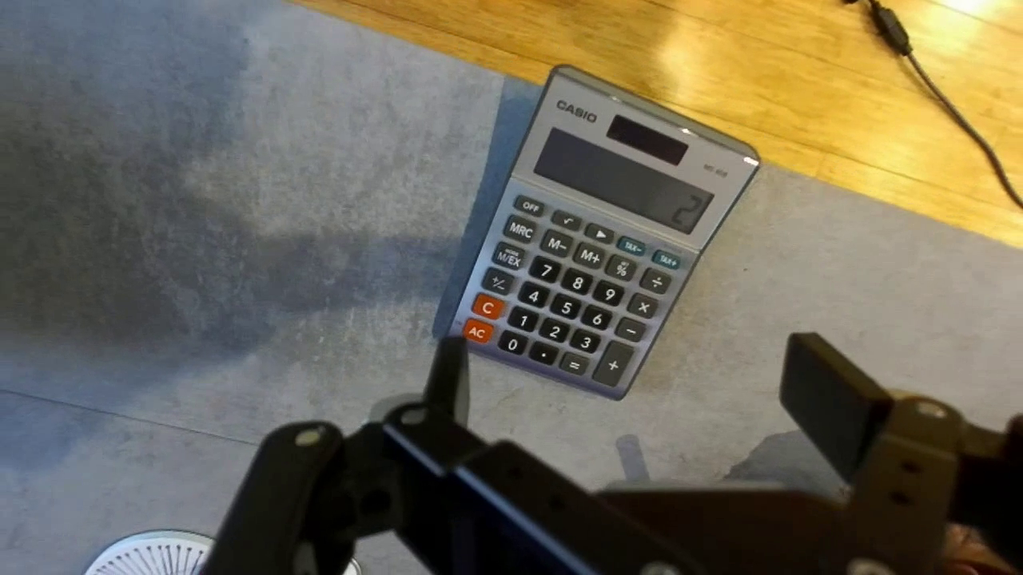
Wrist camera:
Side to side, the width of the calculator is about 10.1 centimetres.
For the display at 584,166, the width is 2.1 centimetres.
Physically, out of the calculator and the display at 584,166, the larger is the calculator.
The photo places the display at 584,166 at a depth of 26.9 centimetres.
